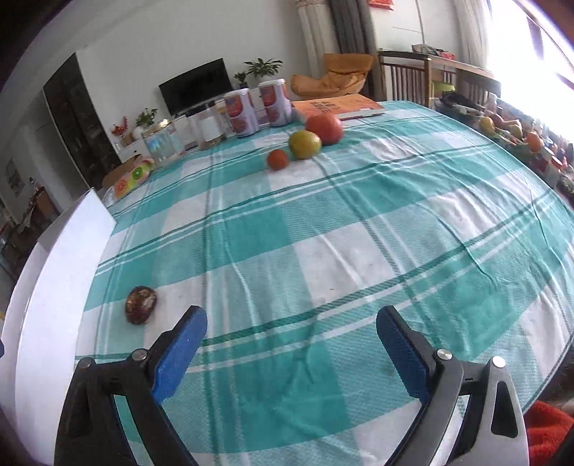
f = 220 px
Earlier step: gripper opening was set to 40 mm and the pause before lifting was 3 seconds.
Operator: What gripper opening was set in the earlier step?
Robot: 40 mm
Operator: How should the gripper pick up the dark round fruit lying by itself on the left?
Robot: Close the fingers gently around its sides so it isn't squashed or sent rolling.
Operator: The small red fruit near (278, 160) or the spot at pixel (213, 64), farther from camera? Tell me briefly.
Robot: The spot at pixel (213, 64) is further away.
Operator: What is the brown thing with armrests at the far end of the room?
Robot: A chair
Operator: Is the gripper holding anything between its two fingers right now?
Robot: No, it's empty
